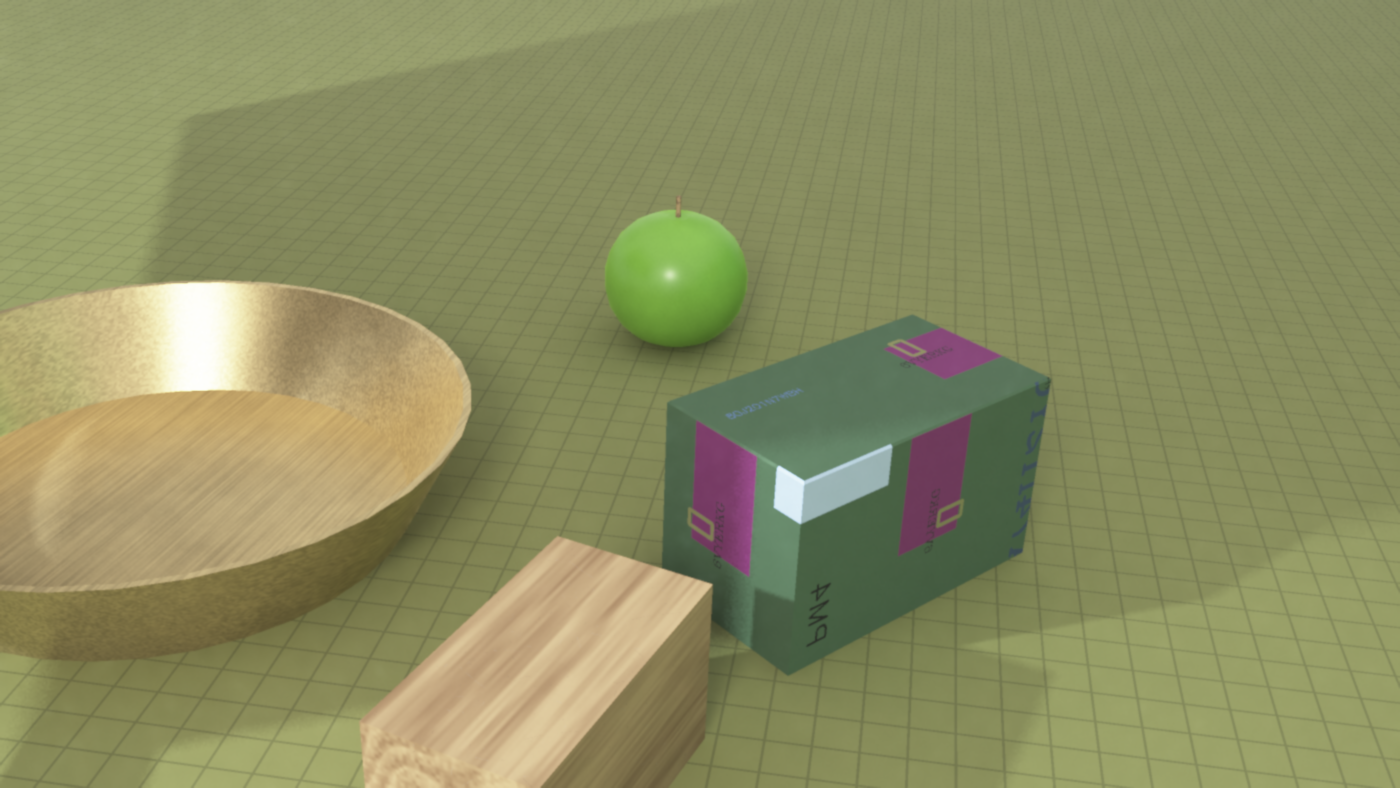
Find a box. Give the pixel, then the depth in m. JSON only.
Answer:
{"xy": [850, 484], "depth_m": 0.486}

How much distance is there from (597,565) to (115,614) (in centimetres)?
15.6

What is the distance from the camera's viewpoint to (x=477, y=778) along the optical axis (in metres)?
0.377

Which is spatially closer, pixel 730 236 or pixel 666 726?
pixel 666 726

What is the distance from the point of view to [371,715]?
0.391 m

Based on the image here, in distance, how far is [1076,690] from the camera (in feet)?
1.659

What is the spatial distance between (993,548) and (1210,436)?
0.164 metres

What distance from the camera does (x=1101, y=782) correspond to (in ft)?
1.528

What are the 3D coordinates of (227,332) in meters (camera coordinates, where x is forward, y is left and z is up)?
(0.665, 0.210, 0.027)

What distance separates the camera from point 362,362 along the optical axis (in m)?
0.649

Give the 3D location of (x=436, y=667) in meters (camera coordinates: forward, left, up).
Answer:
(0.409, 0.072, -0.075)

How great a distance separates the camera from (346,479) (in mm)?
601

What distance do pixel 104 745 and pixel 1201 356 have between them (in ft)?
1.745

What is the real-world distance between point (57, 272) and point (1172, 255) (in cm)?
61.4

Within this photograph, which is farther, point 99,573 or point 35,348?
point 35,348

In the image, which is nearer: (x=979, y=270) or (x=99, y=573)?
(x=99, y=573)

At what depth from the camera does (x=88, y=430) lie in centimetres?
62.7

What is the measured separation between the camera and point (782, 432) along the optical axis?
498 mm
